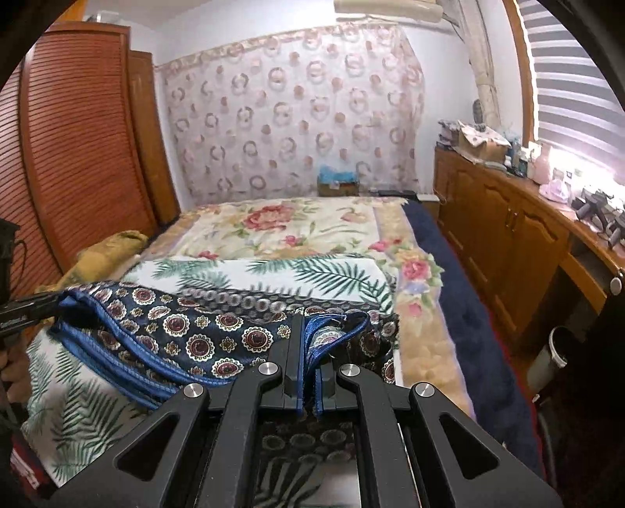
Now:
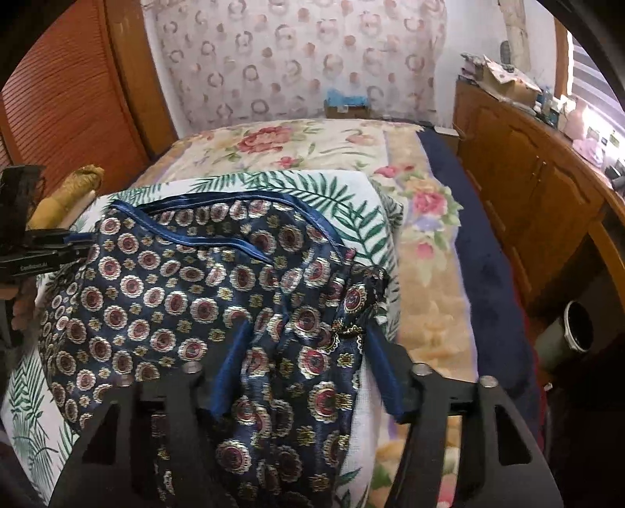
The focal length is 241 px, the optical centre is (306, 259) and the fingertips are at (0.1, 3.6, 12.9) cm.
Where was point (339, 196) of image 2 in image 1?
[360, 277]
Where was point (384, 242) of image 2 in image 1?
[391, 303]
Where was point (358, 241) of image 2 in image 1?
[377, 304]
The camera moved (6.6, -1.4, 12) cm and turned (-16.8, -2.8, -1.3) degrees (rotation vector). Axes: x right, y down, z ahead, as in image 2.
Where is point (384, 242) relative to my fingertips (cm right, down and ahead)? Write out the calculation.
In image 1: (391, 303)
Lens distortion: too large to triangulate
Estimated depth: about 17.3 cm
Right of the camera: about 5.9 cm
Down from the camera: about -1.3 cm
Offset = (right, down, depth) - fingertips = (5.9, -1.3, 17.3) - (0.1, 3.6, 12.9) = (5.8, -4.9, 4.4) cm
Between the fingers? no
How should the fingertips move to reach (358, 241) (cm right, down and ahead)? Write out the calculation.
In image 1: (377, 304)
Lens distortion: too large to triangulate
Estimated depth: about 16.8 cm
Right of the camera = (x - centre x) * depth / focal length = (358 - 306) * 16.8 / 241 = 3.6 cm
Down from the camera = (y - centre y) * depth / focal length = (241 - 259) * 16.8 / 241 = -1.3 cm
Offset = (right, down, depth) - fingertips = (3.6, -1.3, 16.8) - (0.1, 3.6, 12.9) = (3.5, -4.9, 3.9) cm
Between the fingers? no
